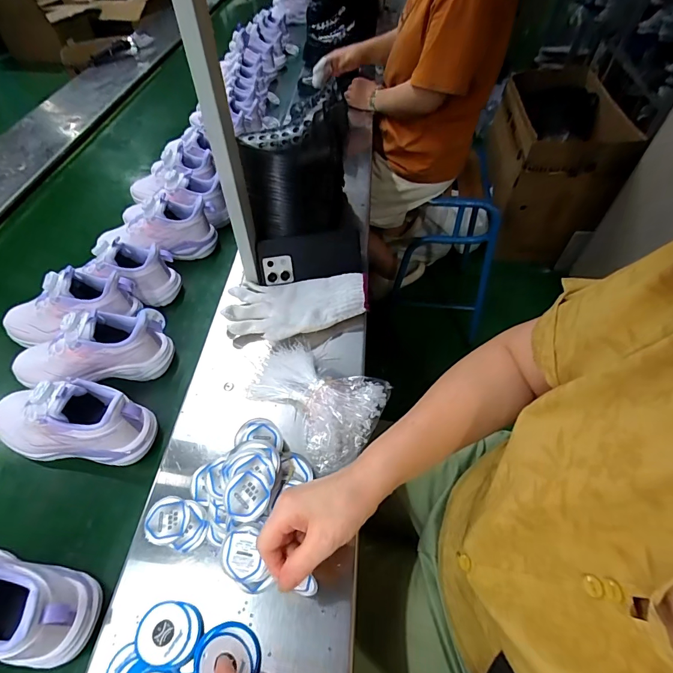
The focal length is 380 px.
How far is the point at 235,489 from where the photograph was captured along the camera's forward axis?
38.8 cm

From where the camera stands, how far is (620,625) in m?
0.244

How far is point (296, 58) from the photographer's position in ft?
5.084

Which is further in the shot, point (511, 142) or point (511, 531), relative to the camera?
point (511, 142)

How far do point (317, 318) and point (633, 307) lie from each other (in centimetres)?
35.3

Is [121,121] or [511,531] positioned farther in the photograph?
[121,121]

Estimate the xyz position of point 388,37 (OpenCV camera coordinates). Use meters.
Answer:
(0.116, -0.720, 0.935)

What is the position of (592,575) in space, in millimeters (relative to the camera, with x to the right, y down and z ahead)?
(163, 155, 264)

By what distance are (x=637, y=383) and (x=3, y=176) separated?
1.230 meters

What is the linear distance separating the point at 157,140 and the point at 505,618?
1.288 meters

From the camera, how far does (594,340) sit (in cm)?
28.6

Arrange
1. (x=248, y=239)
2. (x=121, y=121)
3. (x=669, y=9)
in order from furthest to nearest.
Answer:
(x=669, y=9)
(x=121, y=121)
(x=248, y=239)

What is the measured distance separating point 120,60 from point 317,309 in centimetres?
159.3

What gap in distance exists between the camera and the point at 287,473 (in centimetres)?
41.7

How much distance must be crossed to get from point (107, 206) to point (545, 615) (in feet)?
3.080

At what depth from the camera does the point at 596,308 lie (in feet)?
0.924

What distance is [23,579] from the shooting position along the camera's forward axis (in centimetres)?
32.5

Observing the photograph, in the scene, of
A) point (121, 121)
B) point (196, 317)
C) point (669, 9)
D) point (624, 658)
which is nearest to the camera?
point (624, 658)

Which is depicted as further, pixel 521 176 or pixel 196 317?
pixel 521 176

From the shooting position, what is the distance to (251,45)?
128.7 centimetres

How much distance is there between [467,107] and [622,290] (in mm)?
796

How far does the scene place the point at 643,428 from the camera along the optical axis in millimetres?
243

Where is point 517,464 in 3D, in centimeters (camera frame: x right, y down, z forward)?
(13.8, 10.0, 31.3)
